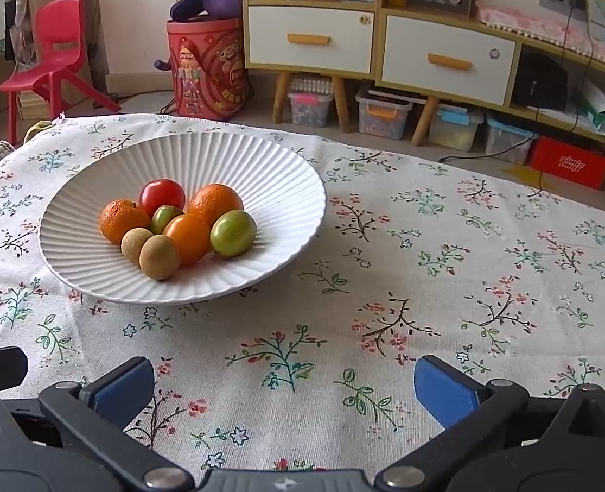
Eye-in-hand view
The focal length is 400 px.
**Point (18, 359) and point (445, 111): distance (inches)? Round it.**
47

**Estimate how far from the lens point (445, 111) is. In inches, please. Round it.**
44

**How much distance separates the camera from point (324, 291) (inches)? Round it.**
10

**Point (217, 8) — depth (inches)? Round it.**
42

**Point (225, 309) and point (112, 84): distance (inches)? Round it.**
66

